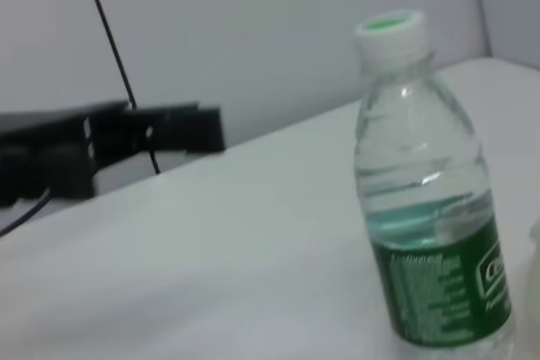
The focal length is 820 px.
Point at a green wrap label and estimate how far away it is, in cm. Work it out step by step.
Location: (446, 284)
Opposite edges: (387, 301), (504, 277)
Span in the image = √((504 − 387)² + (301 − 277)²) = 119 px
Actual span ≈ 5.5 cm
Depth = focal length × actual span / span in the image = 820 × 5.5 / 119 = 37.9 cm
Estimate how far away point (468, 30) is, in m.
0.845
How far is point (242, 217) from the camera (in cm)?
64.4
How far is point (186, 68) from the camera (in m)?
0.791
